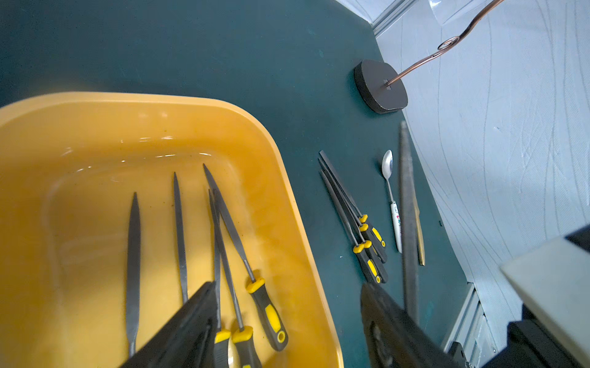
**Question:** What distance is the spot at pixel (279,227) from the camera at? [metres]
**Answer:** 0.176

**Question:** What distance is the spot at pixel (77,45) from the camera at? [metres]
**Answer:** 0.167

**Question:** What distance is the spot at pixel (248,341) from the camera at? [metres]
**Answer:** 0.166

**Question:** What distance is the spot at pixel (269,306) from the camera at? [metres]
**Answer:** 0.187

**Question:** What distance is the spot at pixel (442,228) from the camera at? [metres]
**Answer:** 0.498

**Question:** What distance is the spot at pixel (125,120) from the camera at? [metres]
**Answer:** 0.135

